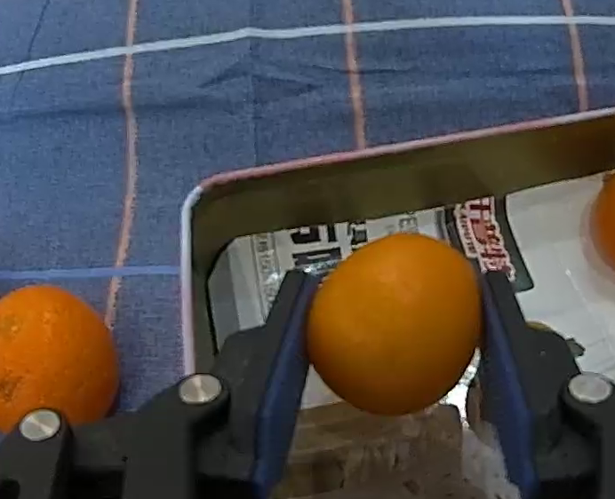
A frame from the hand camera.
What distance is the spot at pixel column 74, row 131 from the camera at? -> From the viewpoint of this photo, the spot at pixel column 74, row 131 is 20.4 centimeters away.
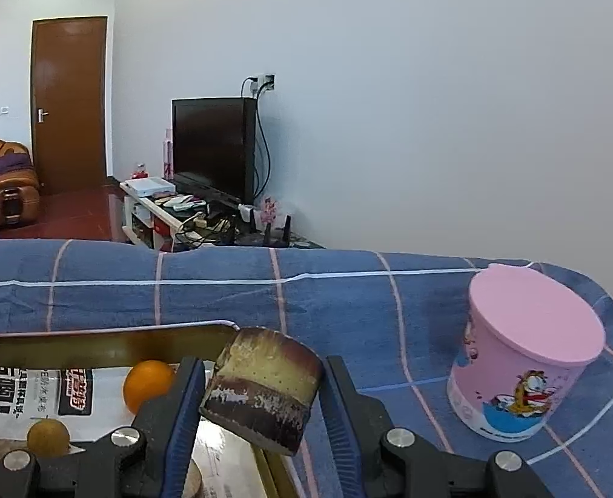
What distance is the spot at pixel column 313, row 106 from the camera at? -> From the viewpoint of this photo, the spot at pixel column 313, row 106 is 133.9 centimeters away.
